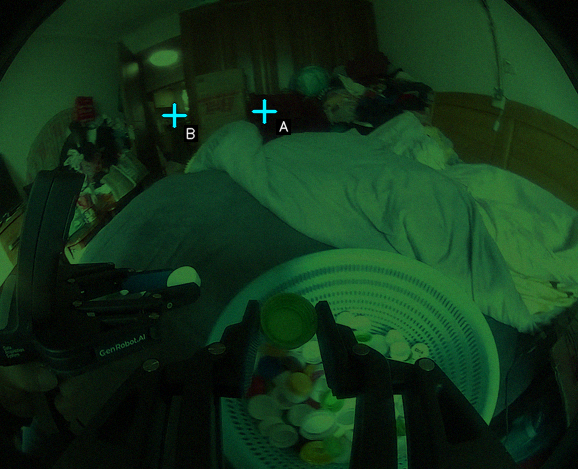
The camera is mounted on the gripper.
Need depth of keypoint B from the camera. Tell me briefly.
Roughly 3.443 m.
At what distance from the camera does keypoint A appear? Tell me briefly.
Somewhere near 1.427 m.
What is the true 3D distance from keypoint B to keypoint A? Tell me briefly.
About 3.300 m apart.
